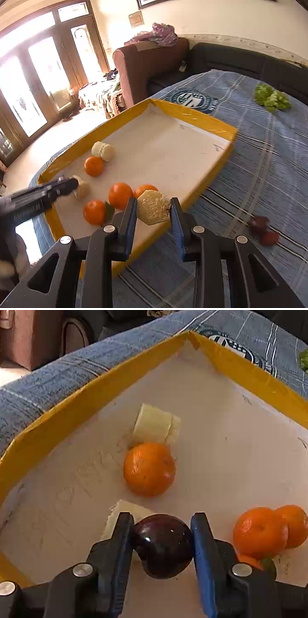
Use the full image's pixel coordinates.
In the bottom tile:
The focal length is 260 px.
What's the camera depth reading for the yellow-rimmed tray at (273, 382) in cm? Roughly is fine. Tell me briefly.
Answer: Looking through the camera, the yellow-rimmed tray at (273, 382) is about 30 cm away.
